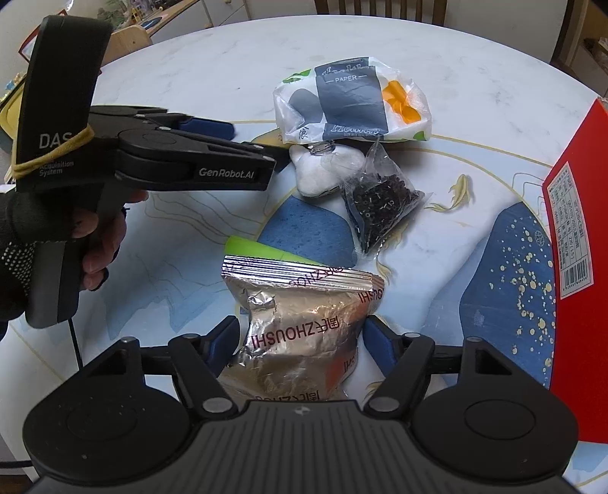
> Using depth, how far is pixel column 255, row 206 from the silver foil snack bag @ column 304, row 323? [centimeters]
11.6 centimeters.
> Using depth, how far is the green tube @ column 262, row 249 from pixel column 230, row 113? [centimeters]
17.2 centimeters.
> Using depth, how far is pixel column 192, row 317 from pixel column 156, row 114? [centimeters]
15.3 centimeters.
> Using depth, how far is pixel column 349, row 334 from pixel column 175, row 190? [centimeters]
10.3 centimeters.
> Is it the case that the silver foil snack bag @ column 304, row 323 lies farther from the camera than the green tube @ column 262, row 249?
No.
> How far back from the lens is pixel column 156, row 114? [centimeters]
17.6 centimeters.
